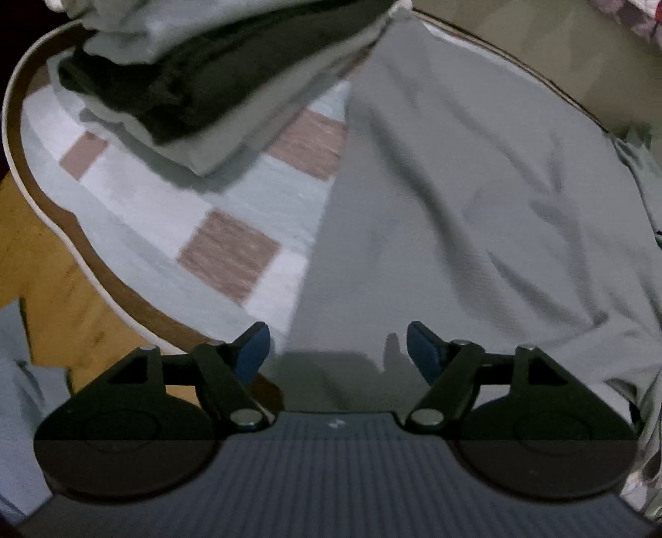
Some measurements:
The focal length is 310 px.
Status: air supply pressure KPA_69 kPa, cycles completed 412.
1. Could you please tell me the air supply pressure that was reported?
The reported air supply pressure is KPA_69 kPa.
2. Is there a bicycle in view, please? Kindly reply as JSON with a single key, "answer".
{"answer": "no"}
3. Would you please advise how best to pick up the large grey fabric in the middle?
Pinch an edge and lift gently.
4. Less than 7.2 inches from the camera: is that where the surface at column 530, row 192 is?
No
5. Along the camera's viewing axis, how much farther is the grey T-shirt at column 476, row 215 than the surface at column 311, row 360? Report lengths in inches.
~1.9 inches
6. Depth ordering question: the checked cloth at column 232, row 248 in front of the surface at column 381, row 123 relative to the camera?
Yes
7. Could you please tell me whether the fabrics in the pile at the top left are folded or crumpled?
The fabrics in the pile at the top left are folded and stacked.
